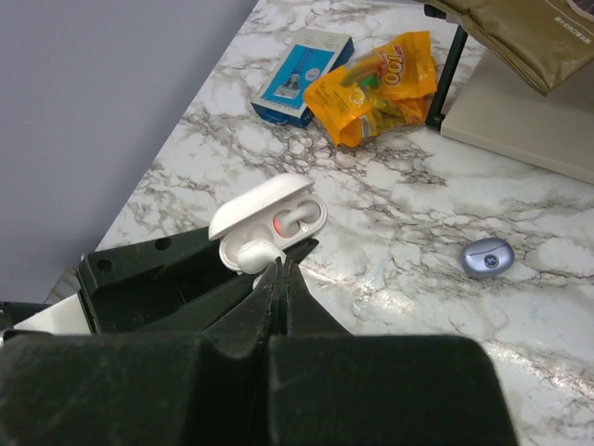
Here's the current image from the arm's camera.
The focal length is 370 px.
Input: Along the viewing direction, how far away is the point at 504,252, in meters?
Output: 0.451 m
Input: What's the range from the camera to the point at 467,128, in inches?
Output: 20.7 in
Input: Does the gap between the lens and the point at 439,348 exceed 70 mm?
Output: nope
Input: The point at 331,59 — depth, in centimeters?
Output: 65.0 cm
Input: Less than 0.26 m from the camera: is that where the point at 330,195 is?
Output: nope
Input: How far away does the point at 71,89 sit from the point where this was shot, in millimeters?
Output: 608 mm
